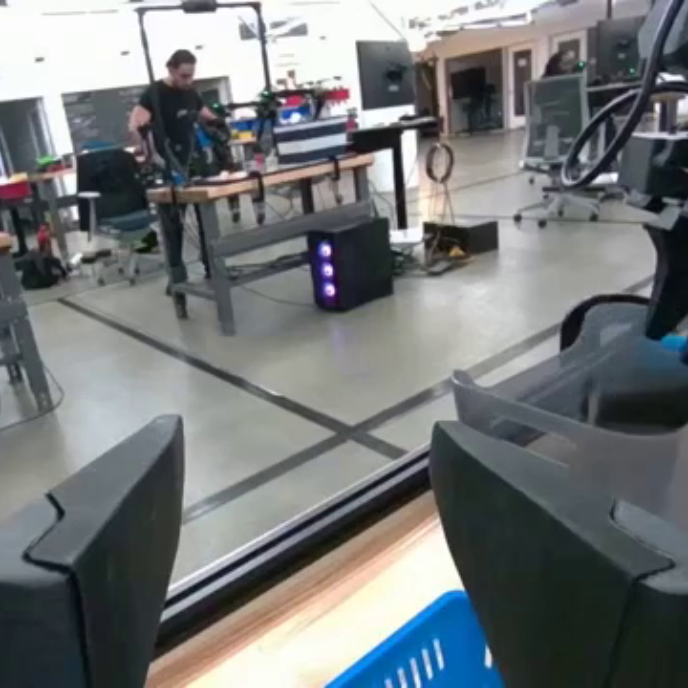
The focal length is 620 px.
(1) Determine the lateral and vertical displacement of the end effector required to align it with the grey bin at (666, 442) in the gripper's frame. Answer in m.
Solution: 0.190 m right, then 0.089 m down
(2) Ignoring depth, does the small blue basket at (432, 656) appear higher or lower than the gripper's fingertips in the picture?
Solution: lower
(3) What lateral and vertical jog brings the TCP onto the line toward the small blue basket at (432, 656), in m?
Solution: 0.060 m right, then 0.140 m down
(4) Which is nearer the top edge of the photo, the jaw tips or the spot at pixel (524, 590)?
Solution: the jaw tips
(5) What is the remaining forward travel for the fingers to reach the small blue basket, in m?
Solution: 0.090 m
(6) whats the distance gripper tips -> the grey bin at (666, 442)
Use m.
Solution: 0.269 m
